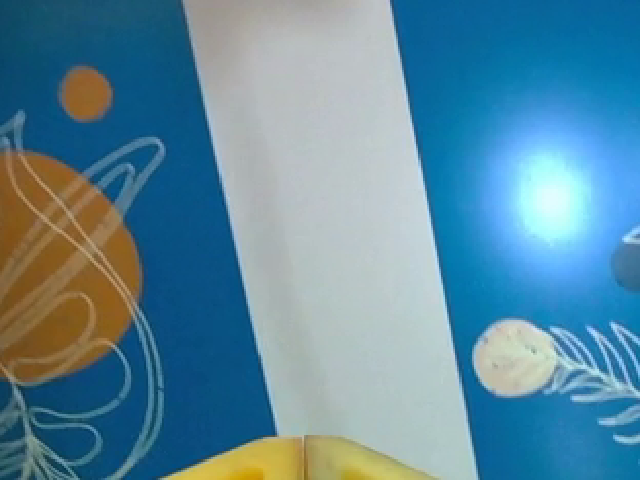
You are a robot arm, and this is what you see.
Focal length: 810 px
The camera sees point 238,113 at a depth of 49 cm.
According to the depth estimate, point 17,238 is 54 cm from the camera.
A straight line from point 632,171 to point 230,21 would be 25 cm long.
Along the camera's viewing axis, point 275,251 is 51 cm out.
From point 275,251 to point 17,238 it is 18 cm.
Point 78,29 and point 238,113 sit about 12 cm from each other.
